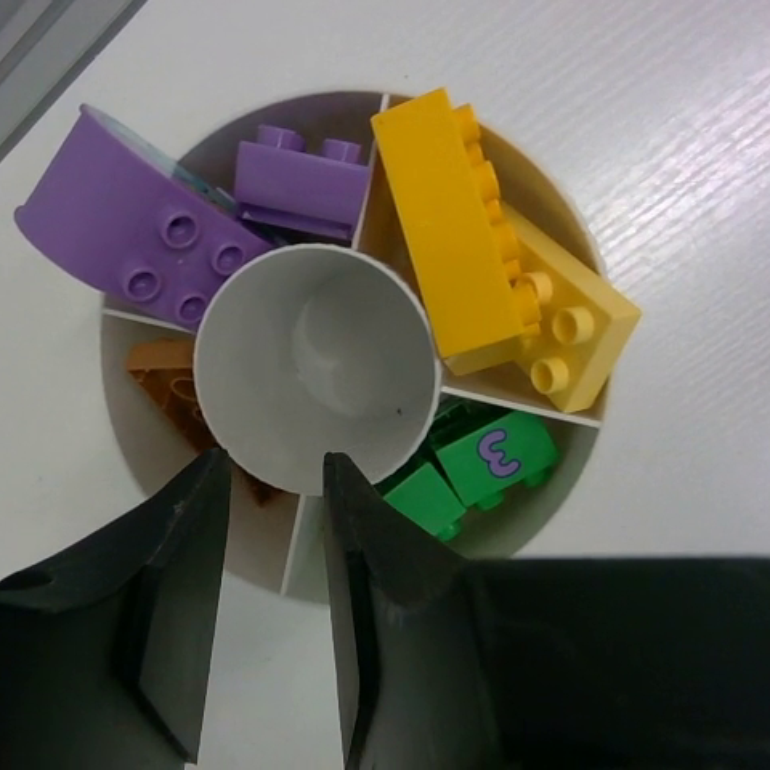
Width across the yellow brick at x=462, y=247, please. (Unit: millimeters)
23 millimeters.

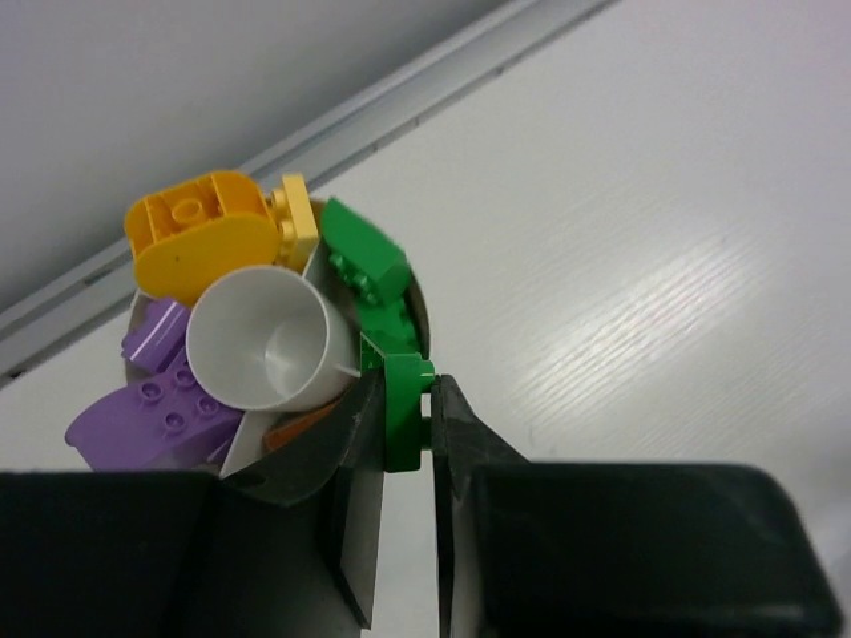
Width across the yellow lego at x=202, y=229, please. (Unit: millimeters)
42 millimeters.

